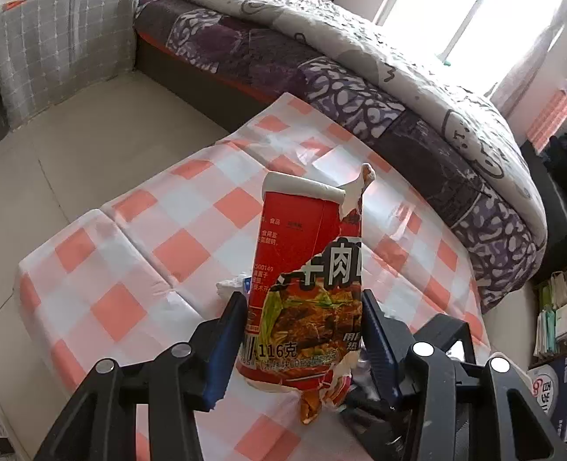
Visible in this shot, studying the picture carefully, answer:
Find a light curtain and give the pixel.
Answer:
[536,50]

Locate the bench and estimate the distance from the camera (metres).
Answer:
(110, 293), 0.269 metres

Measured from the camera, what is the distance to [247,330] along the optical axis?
0.093 m

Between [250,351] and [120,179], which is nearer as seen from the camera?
[250,351]

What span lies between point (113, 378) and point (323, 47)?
799 mm

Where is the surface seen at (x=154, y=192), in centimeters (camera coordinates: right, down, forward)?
(-18.8, -5.5, 36.0)

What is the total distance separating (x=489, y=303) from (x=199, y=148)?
0.969 meters

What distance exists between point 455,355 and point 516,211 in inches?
23.38

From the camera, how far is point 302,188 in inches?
3.85

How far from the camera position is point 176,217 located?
34.9 centimetres

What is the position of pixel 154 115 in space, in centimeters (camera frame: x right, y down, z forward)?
(-47.9, -41.8, 84.8)

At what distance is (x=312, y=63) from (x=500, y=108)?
202.2 cm

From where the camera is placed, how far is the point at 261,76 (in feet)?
2.060

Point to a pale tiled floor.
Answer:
[57, 152]

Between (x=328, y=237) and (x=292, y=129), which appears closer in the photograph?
(x=328, y=237)

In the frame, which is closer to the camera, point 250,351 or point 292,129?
point 250,351

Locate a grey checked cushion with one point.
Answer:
[61, 46]

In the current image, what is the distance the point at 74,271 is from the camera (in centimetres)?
26.5

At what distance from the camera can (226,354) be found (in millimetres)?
81

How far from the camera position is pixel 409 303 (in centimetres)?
37.9

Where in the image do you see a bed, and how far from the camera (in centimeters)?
(290, 67), 59.3 centimeters

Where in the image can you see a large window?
(480, 3)

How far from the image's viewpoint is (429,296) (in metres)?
0.395
